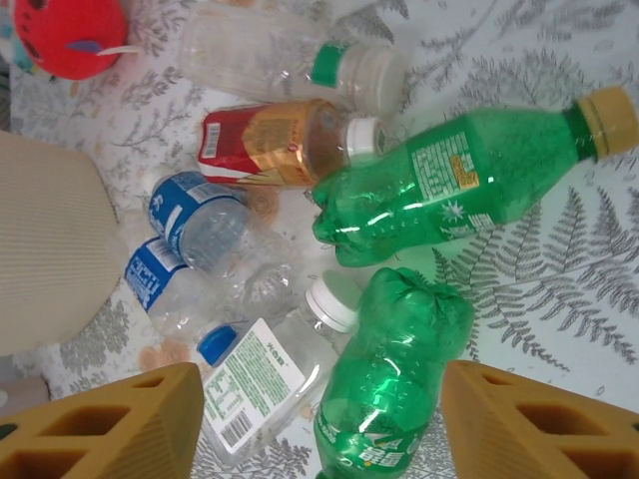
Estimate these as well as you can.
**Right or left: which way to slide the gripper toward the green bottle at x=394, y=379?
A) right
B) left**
A

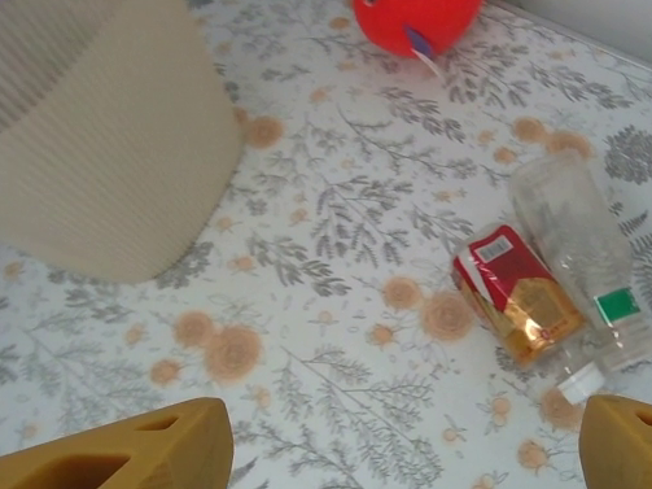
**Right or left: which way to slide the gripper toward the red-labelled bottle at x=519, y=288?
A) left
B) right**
B

